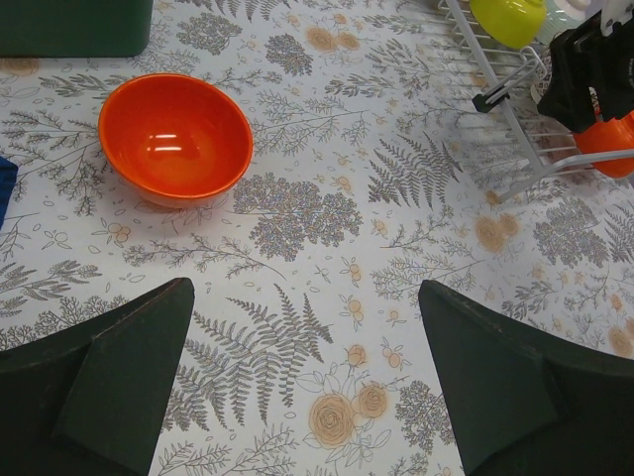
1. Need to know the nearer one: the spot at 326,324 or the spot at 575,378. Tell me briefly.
It's the spot at 575,378.
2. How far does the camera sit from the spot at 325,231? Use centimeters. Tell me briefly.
Approximately 37.6 cm.
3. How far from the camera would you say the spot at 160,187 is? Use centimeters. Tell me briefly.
Around 31.1 cm.
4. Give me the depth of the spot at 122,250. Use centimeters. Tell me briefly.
It's 30.0 cm away.
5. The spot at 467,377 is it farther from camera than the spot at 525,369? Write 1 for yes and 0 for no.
1
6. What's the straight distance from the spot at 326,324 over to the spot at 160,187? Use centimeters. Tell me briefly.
18.0 cm
